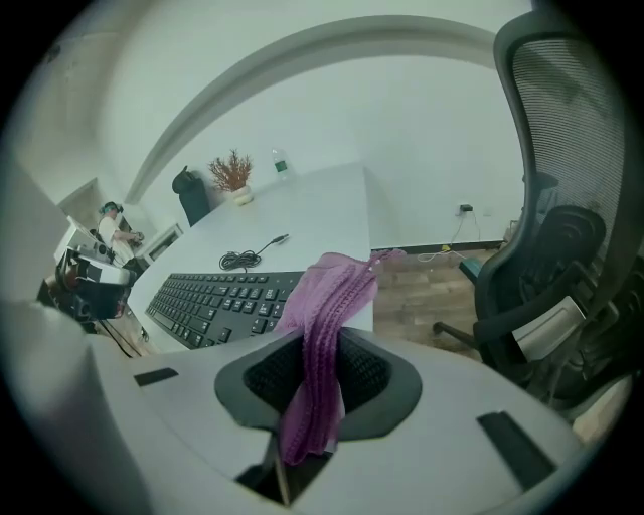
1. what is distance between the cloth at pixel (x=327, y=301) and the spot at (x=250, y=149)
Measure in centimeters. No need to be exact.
About 112 cm
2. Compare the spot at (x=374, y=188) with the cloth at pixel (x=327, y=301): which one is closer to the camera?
The cloth at pixel (x=327, y=301)
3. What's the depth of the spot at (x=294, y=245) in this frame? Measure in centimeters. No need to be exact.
About 27 cm
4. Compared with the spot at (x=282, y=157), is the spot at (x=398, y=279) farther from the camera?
Yep
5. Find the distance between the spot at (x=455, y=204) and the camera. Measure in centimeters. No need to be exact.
About 80 cm
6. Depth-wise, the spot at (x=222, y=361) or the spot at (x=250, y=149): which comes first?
The spot at (x=222, y=361)
